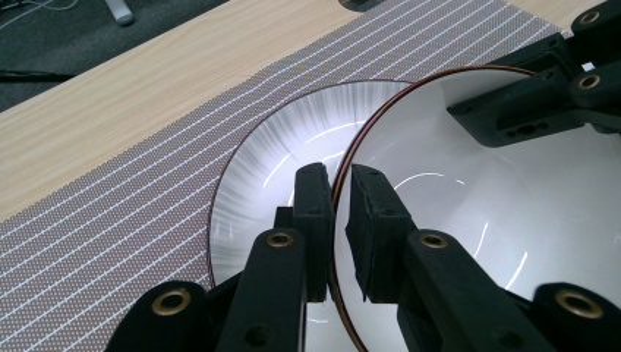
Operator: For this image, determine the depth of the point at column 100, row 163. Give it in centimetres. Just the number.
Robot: 22.5
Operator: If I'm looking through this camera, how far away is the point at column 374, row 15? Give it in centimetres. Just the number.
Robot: 28.5
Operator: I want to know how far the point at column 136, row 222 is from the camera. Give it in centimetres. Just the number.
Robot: 20.0
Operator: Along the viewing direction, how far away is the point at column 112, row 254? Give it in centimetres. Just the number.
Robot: 19.1
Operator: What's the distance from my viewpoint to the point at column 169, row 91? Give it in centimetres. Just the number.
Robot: 25.5
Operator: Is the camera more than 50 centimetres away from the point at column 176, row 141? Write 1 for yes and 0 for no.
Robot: 0
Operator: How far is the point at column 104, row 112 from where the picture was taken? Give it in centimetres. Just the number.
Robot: 24.9
